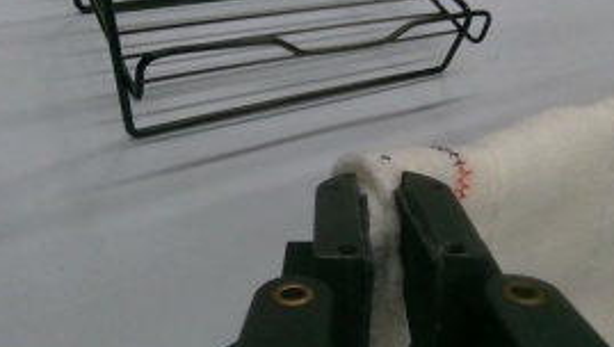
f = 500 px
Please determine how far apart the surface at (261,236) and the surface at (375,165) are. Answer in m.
~0.126 m.
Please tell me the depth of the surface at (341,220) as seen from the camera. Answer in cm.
~8.7 cm.
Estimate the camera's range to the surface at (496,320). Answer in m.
~0.063 m.
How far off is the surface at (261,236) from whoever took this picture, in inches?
~8.6 in.
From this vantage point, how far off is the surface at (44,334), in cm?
~17.7 cm.
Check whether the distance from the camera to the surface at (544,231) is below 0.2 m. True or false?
True.
